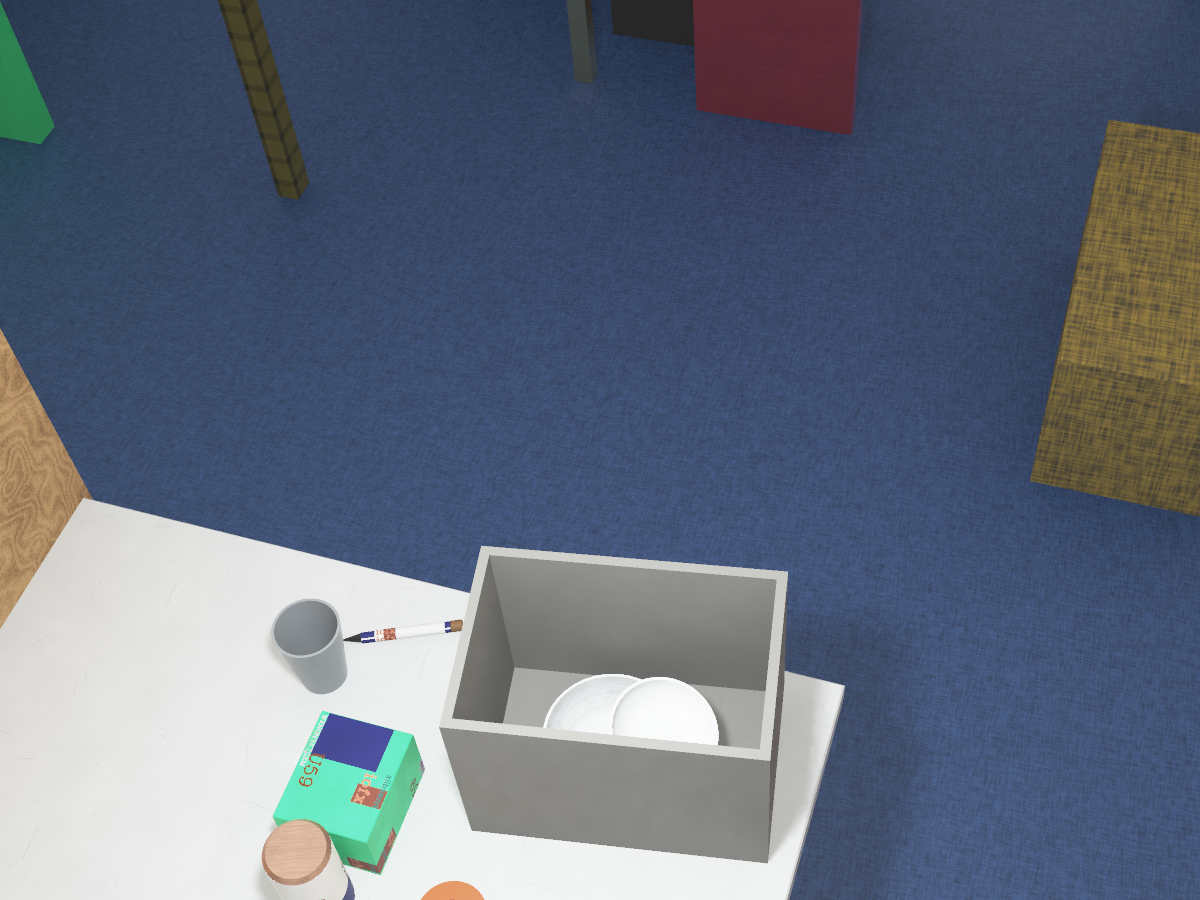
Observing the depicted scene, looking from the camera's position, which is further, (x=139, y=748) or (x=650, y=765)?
(x=139, y=748)

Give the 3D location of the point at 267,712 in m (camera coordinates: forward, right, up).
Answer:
(1.746, -0.358, -0.283)

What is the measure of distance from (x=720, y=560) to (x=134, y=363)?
3.729ft

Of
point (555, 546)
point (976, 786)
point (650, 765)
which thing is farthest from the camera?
point (555, 546)

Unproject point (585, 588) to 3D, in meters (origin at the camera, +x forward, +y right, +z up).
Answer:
(1.606, -0.014, -0.137)

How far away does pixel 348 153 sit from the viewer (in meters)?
3.228

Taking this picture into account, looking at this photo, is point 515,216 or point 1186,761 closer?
point 1186,761

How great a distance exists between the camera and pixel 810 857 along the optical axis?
88.87 inches

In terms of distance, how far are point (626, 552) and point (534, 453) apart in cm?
25.9

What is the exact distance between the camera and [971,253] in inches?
115.70

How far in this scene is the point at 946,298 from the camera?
2876mm

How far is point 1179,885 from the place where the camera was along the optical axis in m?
2.195

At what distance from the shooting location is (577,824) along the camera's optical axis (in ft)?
5.232

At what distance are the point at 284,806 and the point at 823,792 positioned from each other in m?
0.969

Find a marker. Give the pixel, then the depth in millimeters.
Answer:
(407, 632), 1782 millimeters

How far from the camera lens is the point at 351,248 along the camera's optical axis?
10.047ft

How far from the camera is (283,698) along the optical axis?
1.755 meters

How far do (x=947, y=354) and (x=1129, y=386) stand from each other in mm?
461

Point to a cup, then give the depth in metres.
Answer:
(310, 636), 1.756 metres
